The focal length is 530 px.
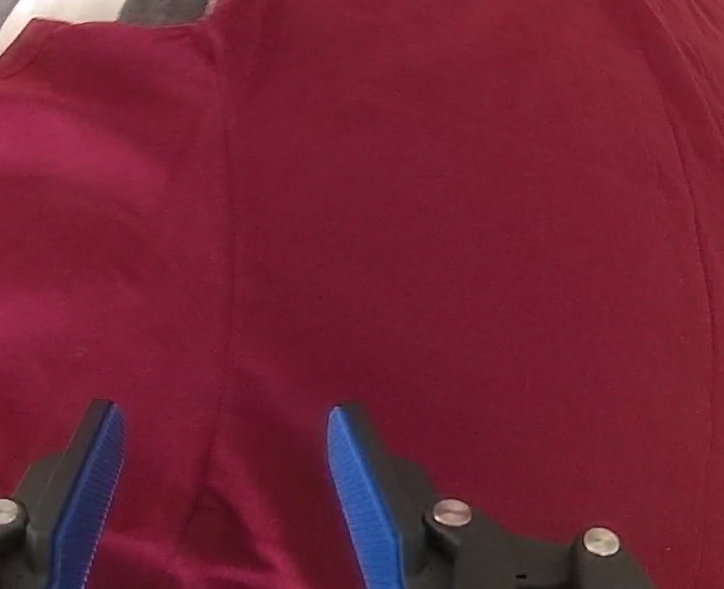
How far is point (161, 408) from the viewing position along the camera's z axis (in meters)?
0.153

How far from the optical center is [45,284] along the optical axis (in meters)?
0.152

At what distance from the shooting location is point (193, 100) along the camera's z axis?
192 millimetres

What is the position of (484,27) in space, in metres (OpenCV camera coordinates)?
(0.075, -0.142, 0.256)

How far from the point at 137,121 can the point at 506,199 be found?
0.508 feet

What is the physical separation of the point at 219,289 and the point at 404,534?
0.118m

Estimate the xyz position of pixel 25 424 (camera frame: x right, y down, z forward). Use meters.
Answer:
(-0.106, 0.044, 0.139)

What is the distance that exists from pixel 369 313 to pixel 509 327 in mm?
57

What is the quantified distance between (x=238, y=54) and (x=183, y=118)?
0.043 metres

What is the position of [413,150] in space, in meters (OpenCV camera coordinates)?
(0.023, -0.059, 0.212)

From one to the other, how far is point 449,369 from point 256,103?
128mm

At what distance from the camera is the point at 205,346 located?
16.4 centimetres

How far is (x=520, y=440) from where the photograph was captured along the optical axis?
18.5 cm

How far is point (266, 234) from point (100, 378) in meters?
0.076

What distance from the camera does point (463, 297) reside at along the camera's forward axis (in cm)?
19.6

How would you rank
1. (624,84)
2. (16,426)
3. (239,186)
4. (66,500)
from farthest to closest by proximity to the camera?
(624,84) > (239,186) > (16,426) > (66,500)

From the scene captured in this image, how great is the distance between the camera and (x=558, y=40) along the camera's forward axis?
0.892 ft

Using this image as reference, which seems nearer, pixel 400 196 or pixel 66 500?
pixel 66 500

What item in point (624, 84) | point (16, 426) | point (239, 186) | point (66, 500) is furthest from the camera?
point (624, 84)

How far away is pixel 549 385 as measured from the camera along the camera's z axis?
0.195 m

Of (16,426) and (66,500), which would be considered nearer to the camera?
(66,500)

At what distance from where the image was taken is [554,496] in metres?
0.182

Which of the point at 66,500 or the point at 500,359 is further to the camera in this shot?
the point at 500,359
